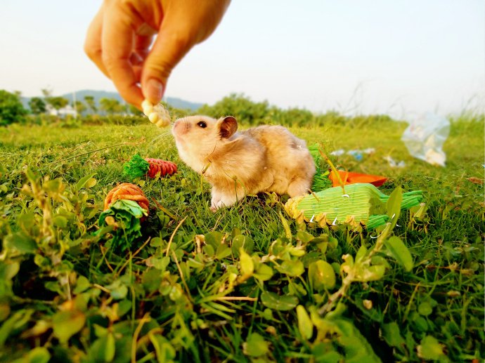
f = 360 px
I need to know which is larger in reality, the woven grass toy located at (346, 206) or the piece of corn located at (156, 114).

The woven grass toy.

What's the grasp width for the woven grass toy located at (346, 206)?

36 millimeters.

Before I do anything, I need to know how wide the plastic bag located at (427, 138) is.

109 millimeters.

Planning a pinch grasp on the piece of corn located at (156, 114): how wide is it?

16 millimeters.

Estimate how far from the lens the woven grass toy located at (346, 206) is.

300 millimeters.

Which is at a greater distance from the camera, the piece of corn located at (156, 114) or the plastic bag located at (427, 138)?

The plastic bag.

